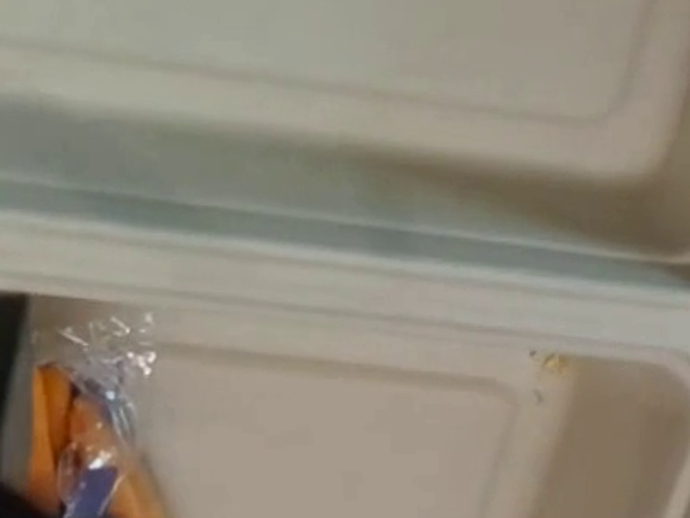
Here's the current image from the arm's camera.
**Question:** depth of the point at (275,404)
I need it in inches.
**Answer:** I'd estimate 13.6 in.

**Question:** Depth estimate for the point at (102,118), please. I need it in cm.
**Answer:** 29.4 cm, roughly.

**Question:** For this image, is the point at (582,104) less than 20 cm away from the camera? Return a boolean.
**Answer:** false

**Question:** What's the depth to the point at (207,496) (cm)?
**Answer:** Looks like 35.3 cm.

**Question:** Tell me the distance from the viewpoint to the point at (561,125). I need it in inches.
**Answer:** It's 12.7 in away.

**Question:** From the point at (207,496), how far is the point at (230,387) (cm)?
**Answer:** Estimated: 3.5 cm.

